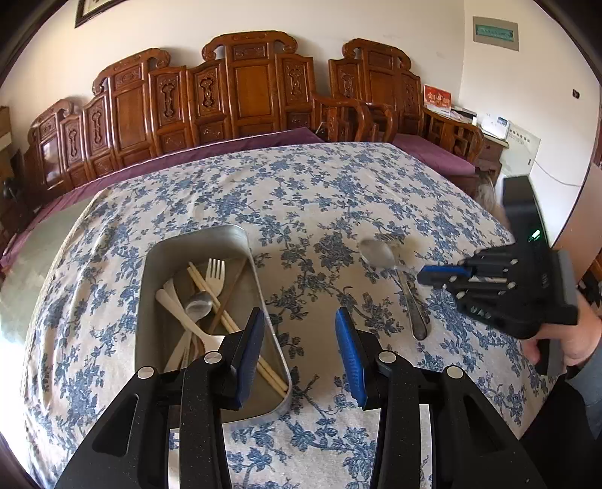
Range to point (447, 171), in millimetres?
886 millimetres
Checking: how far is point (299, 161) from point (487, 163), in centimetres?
150.0 centimetres
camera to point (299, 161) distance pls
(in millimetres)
541 millimetres
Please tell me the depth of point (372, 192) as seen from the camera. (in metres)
0.432 metres
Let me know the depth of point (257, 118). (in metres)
1.076 metres
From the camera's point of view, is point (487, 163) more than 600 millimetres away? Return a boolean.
True
